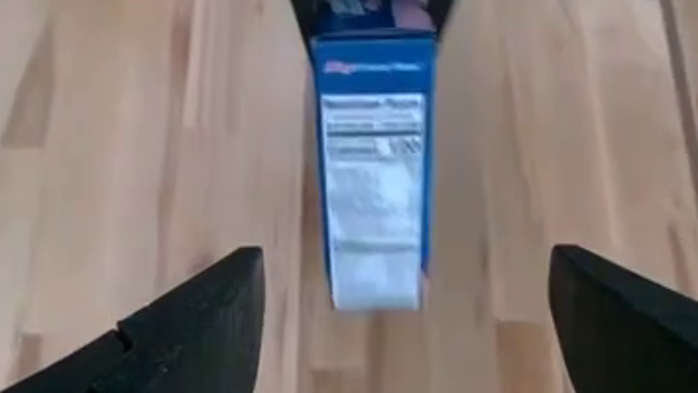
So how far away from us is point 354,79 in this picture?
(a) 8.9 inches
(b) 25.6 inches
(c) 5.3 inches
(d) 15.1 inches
a
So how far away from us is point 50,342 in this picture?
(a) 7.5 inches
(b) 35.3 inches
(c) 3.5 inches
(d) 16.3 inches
d
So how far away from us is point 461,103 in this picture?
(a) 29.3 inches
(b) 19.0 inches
b
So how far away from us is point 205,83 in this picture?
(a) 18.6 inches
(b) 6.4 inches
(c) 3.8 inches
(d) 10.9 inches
a
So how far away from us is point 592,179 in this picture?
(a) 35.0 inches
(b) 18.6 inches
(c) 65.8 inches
b
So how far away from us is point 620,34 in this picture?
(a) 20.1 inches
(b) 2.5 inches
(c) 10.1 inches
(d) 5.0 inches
a
